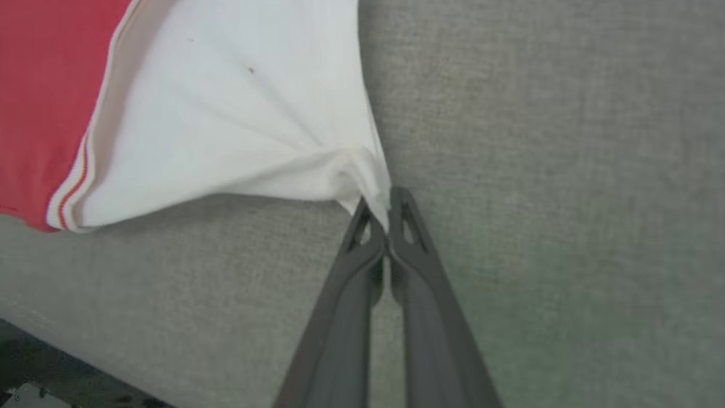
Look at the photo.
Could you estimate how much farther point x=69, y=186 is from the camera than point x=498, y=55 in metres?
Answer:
Roughly 0.031 m
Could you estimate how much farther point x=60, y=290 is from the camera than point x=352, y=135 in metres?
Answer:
Roughly 0.039 m
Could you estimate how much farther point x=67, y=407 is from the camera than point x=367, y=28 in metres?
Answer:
Roughly 0.253 m
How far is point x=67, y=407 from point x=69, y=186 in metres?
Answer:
Roughly 0.368 m
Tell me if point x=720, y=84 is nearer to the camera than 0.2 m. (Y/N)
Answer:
Y
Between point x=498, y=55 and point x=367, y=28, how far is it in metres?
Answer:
Roughly 0.049 m
